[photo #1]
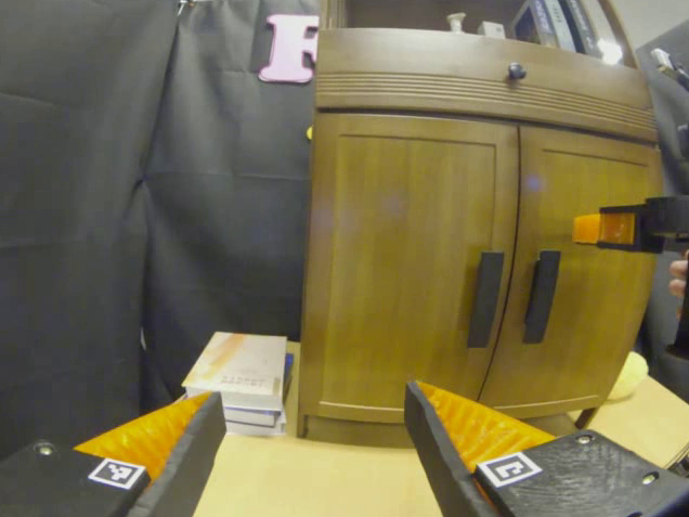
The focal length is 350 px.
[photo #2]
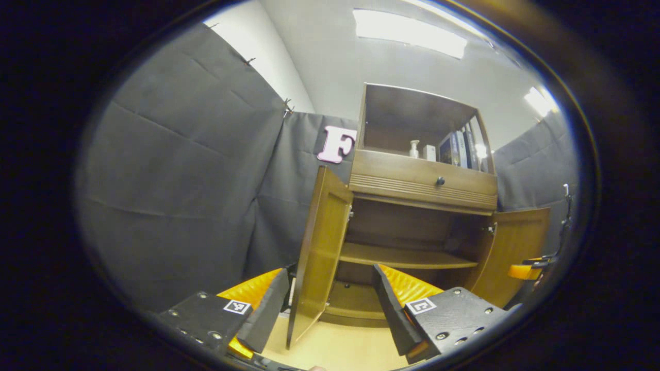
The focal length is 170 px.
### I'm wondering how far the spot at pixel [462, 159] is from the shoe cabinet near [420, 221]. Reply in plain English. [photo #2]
Taking depth into account, the shoe cabinet near [420, 221] and the spot at pixel [462, 159] are 45.4 centimeters apart.

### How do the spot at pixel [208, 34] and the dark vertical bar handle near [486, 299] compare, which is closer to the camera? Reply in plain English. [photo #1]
Of the spot at pixel [208, 34] and the dark vertical bar handle near [486, 299], the shallower in depth is the dark vertical bar handle near [486, 299].

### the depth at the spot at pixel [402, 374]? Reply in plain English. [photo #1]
Measured from the camera, the spot at pixel [402, 374] is 54.8 centimeters away.

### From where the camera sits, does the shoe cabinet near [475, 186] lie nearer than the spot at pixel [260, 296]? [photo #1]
yep

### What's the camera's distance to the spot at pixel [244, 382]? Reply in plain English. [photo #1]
The picture puts the spot at pixel [244, 382] at a depth of 60.2 centimeters.

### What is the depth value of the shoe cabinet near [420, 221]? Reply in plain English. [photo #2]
In camera coordinates, the shoe cabinet near [420, 221] has a depth of 82.0 centimeters.

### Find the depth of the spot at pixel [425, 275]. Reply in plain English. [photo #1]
From where the picture was taken, the spot at pixel [425, 275] is about 50.7 centimeters away.

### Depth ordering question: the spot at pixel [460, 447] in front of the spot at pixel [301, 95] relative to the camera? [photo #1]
yep

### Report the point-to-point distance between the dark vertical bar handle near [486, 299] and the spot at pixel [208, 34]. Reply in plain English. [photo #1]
Measured point to point, the dark vertical bar handle near [486, 299] and the spot at pixel [208, 34] are 135.8 centimeters apart.

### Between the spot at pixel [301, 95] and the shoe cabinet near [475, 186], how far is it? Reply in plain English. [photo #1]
Between the shoe cabinet near [475, 186] and the spot at pixel [301, 95], the distance is 83.6 centimeters.

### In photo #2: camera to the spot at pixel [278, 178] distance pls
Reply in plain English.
The depth at the spot at pixel [278, 178] is 116.5 centimeters.

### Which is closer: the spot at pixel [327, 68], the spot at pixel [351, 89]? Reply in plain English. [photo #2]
Between the spot at pixel [327, 68] and the spot at pixel [351, 89], the one more in the foreground is the spot at pixel [327, 68].

